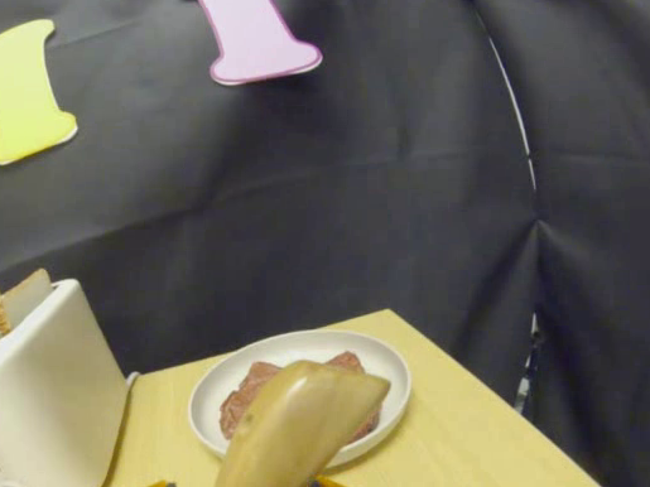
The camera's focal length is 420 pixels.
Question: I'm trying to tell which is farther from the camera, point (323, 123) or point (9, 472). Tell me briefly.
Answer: Seen from the camera, of point (323, 123) and point (9, 472) the further one is point (323, 123).

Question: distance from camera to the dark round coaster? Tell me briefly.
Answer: This image doesn't seem to have a dark round coaster in it.

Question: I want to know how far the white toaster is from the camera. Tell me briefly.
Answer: The white toaster is at a depth of 195 mm.

